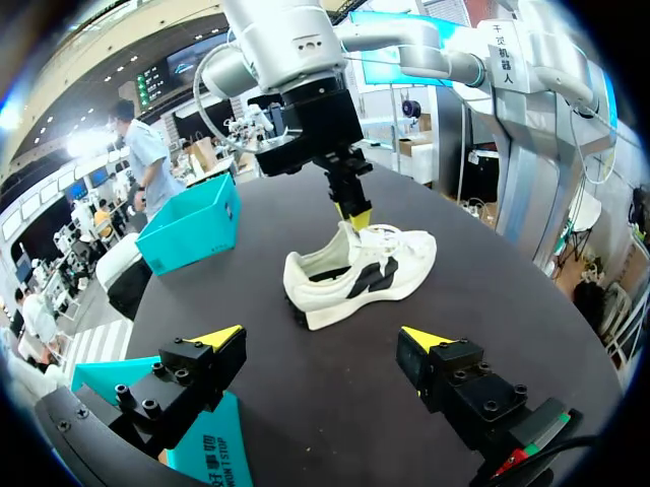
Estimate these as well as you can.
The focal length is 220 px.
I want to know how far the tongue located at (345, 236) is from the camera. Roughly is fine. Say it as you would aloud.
Thirty-two centimetres.

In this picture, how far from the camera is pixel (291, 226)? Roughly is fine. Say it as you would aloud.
Sixty centimetres.

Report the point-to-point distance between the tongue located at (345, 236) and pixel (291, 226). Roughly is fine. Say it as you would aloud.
Thirty-one centimetres.

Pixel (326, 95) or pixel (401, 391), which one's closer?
Pixel (326, 95).

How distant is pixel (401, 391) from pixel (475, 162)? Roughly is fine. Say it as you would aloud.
Two hundred twenty-two centimetres.

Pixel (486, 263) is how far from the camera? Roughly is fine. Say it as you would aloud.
Thirty-six centimetres.

